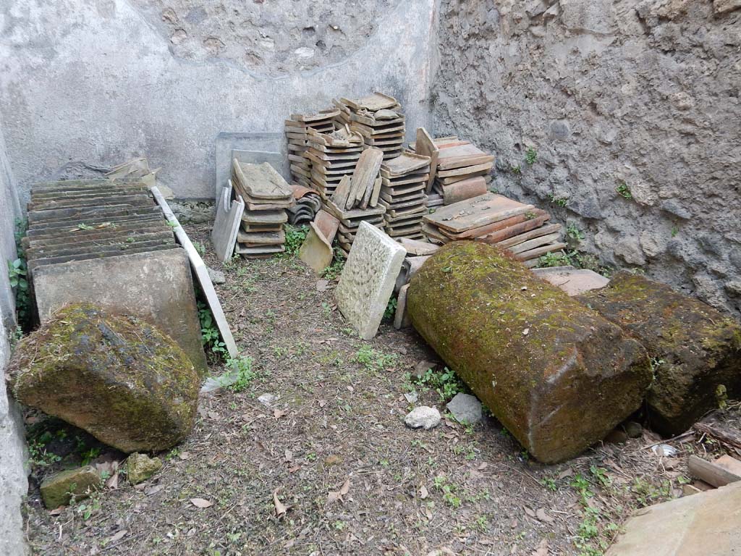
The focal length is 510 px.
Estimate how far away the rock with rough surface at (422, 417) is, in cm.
312.1
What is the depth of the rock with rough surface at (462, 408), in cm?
319.3
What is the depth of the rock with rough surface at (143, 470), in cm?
260.9
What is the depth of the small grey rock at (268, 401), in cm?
323.6
